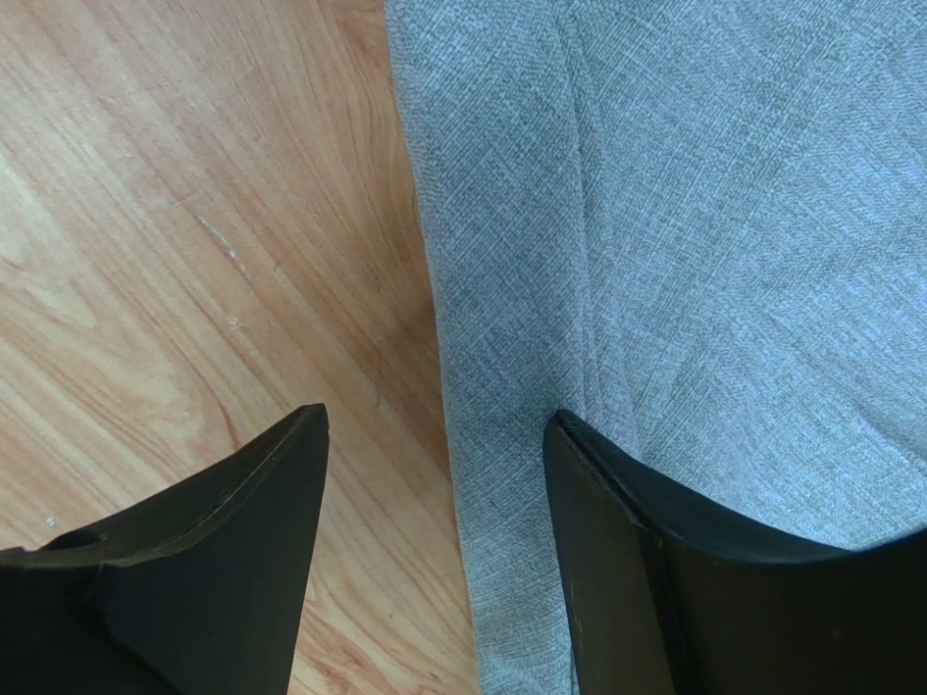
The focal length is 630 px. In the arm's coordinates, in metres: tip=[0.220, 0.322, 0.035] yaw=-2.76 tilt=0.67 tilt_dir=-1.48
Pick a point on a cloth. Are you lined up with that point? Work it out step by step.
Cloth: at (742, 182)
Where the gripper would land, going straight down: (416, 395)
Offset right in the picture: about 0.089 m
Offset up in the picture: about 0.055 m
Picture right, in the arm's axes = (cos(yaw), sin(yaw)) = (cos(-2.76), sin(-2.76)) = (-0.928, -0.372)
Picture up, in the arm's axes = (-sin(yaw), cos(yaw)) = (0.372, -0.928)
Move = offset right * picture right + offset up * picture up = 0.089 * (-0.928, -0.372) + 0.055 * (0.372, -0.928) = (-0.062, -0.084) m
New position = tip + move = (0.220, 0.322) + (-0.062, -0.084) = (0.158, 0.238) m
Length of the move = sqrt((-0.062)^2 + (-0.084)^2) = 0.104 m
Lined up (within 0.02 m)? 0.104 >= 0.02, so no
